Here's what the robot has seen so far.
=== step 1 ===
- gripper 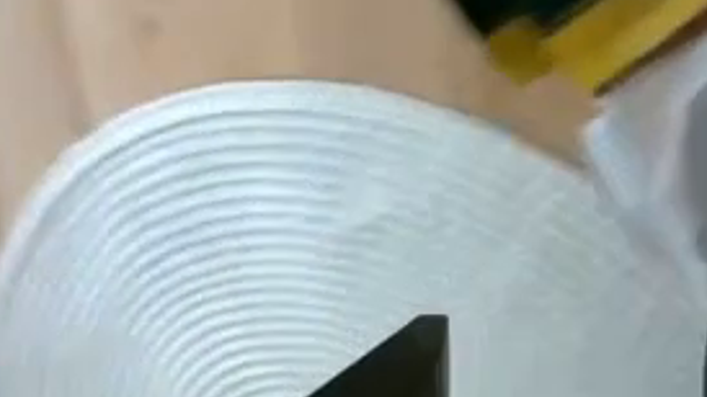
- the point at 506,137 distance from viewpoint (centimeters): 22.3
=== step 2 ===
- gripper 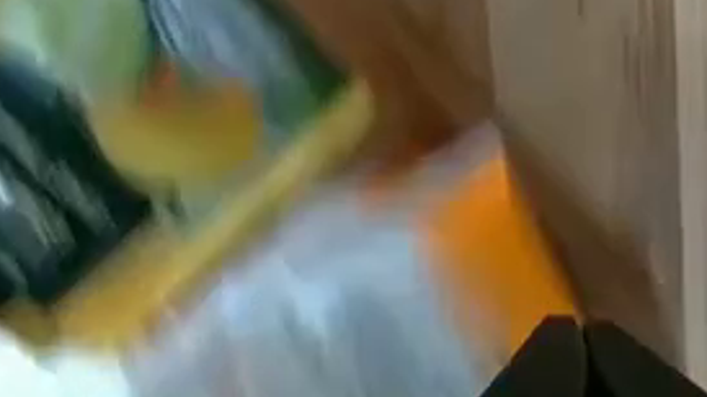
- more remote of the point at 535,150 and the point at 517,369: point at 535,150
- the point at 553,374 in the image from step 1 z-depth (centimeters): 24.2
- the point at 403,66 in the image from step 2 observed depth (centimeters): 20.5
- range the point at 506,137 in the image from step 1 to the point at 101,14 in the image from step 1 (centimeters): 13.9
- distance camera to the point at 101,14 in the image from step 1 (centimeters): 28.3
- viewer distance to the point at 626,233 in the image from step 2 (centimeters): 20.3
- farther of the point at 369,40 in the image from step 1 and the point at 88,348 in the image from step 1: point at 88,348 in the image from step 1
